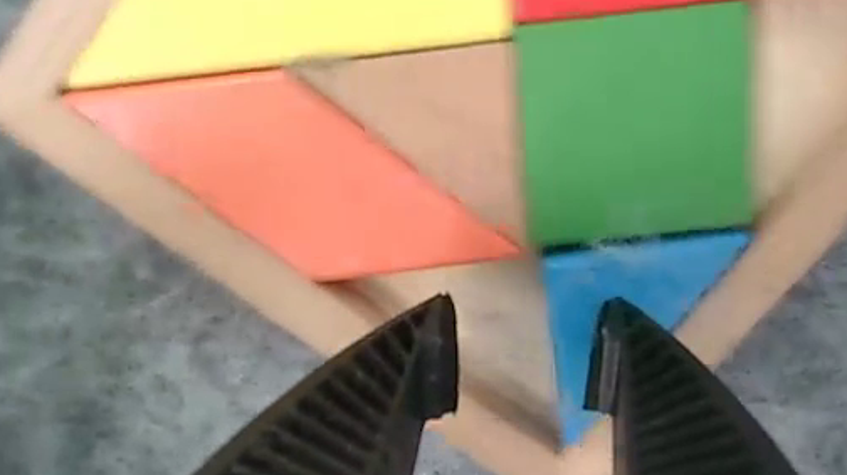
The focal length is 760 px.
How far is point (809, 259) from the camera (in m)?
0.140
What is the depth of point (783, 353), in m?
0.144
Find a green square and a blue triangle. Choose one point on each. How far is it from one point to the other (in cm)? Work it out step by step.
Green square: at (636, 98), depth ~ 13.5 cm
Blue triangle: at (661, 274), depth ~ 14.2 cm
Gap in the image plane ~ 3.2 cm
Depth gap = 14.2 - 13.5 = 0.7 cm
Total distance = sqrt(gap in the image plane**2 + depth gap**2) = sqrt(3.2**2 + 0.7**2) = 3.3 cm
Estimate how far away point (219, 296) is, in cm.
14.7
